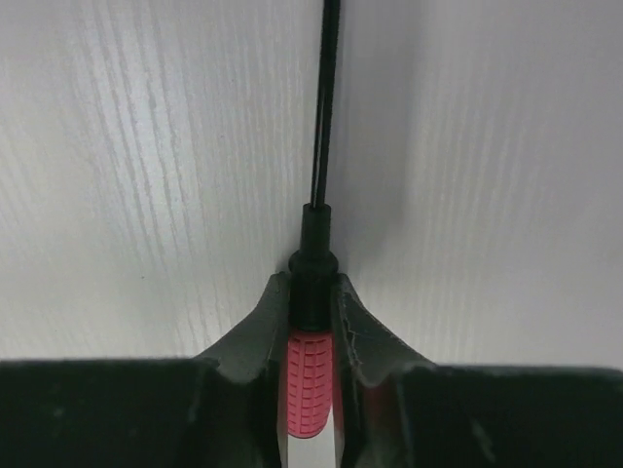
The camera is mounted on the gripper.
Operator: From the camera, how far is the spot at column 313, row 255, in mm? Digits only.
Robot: 135
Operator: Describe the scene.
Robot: Two dark gripper fingers hold a tool with a textured red end, a black collar and a thin dark shaft. The shaft runs up to the top edge of the photo. Behind it is a pale, whitish surface with faint grain-like lines on the left.
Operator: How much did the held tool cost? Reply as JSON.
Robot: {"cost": null, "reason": "can't tell from the photo"}
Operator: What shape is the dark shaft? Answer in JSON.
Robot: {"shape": "long, thin and straight"}
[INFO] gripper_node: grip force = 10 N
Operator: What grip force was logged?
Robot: The logged grip force was 10 N.
